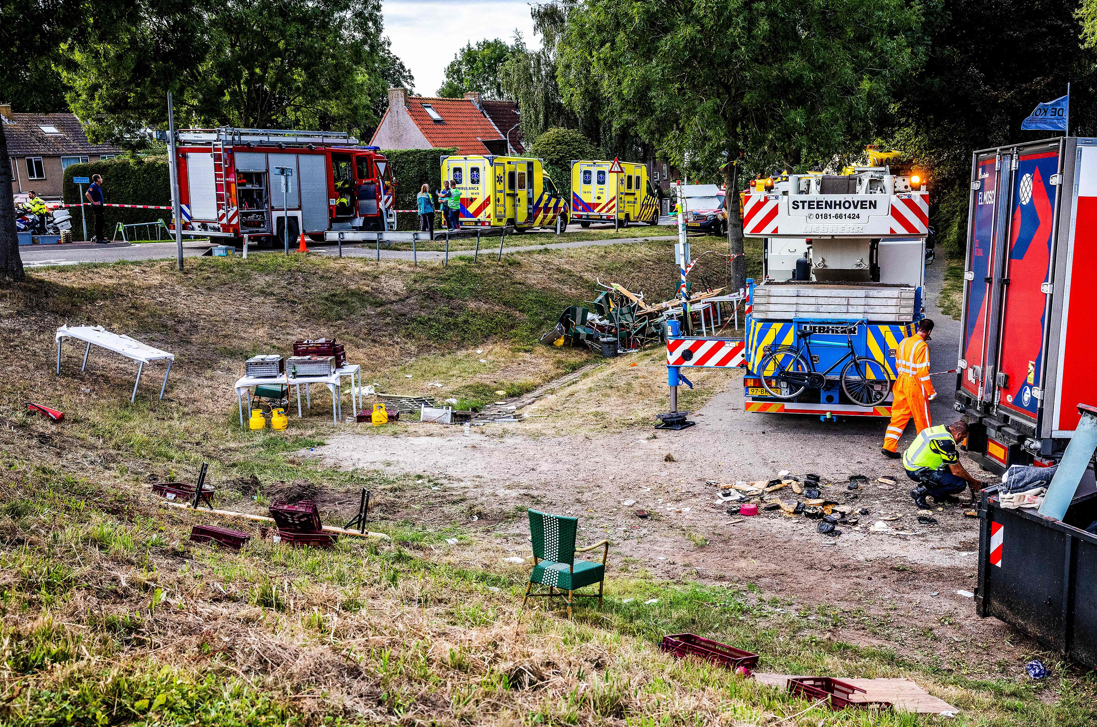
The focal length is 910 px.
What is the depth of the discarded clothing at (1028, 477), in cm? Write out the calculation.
Opposite edges: (1002, 477), (1053, 477)
True size ≈ 33.4 cm
Apparent size = 1053 − 1002 = 51 px
Distance from the camera = focal length × true size ÷ apparent size = 910 × 33.4 ÷ 51 = 596.0 cm
